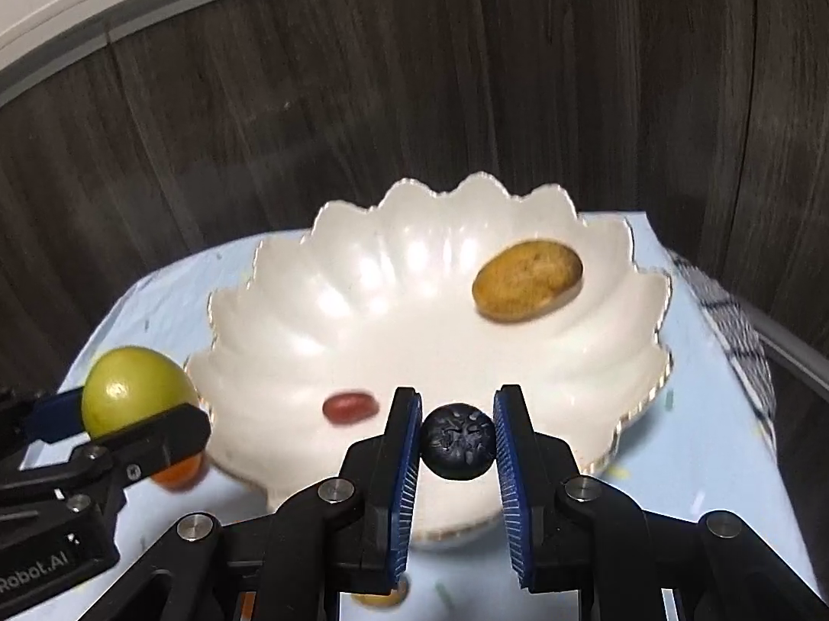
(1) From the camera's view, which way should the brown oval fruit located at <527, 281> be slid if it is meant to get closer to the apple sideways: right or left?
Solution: left
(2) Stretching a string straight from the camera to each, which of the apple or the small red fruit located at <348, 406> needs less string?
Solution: the apple
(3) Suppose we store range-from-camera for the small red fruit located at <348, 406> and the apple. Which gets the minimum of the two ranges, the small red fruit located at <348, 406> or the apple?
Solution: the apple
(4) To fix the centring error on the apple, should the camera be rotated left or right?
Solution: left
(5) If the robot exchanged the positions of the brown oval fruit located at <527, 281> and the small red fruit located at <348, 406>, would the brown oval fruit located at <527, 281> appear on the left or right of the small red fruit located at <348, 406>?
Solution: left
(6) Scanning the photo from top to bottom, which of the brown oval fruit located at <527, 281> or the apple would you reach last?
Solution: the apple
